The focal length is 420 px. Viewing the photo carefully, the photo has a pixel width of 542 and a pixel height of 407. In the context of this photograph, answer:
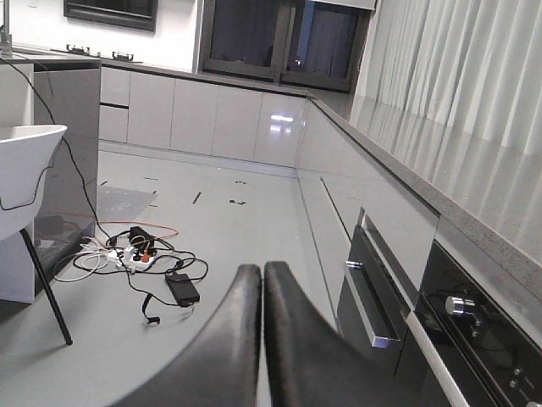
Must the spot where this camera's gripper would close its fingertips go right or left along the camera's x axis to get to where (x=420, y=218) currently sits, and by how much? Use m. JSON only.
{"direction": "right", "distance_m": 0.357}

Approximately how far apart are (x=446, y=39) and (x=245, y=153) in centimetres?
200.6

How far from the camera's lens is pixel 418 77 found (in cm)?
281.5

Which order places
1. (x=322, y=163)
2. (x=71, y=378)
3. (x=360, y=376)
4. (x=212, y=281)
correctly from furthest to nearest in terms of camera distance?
1. (x=322, y=163)
2. (x=212, y=281)
3. (x=71, y=378)
4. (x=360, y=376)

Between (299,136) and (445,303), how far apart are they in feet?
10.45

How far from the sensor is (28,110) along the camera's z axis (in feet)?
4.63

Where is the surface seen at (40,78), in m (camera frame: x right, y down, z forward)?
(-0.767, -0.372, 1.457)

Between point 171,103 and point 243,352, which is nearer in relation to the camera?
point 243,352

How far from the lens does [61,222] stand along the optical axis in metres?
1.83

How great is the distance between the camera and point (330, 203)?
2.07 metres

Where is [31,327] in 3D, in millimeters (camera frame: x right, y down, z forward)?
(-824, 507, 1509)

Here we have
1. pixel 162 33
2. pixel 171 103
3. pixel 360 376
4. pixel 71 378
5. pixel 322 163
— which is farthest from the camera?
pixel 162 33

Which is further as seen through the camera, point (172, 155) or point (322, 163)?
point (172, 155)

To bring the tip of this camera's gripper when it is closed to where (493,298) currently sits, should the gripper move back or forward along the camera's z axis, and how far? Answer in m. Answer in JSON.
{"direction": "forward", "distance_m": 0.529}

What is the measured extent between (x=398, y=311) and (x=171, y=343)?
0.88 meters

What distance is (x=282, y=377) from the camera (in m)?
0.07

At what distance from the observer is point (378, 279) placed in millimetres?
1205

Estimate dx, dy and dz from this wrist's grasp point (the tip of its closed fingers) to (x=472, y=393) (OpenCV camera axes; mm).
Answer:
(328, 294, 536)

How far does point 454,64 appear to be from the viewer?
2.27m

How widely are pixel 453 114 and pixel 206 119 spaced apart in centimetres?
222.3

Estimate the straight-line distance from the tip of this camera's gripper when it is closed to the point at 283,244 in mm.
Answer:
2383

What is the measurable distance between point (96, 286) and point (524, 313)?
1656 mm

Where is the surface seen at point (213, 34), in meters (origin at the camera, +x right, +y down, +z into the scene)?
(-0.489, -1.545, 4.276)

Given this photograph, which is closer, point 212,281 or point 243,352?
point 243,352

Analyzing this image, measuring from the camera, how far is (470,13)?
217.5 cm

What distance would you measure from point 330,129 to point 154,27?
2547 millimetres

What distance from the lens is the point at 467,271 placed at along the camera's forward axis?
72.5 centimetres
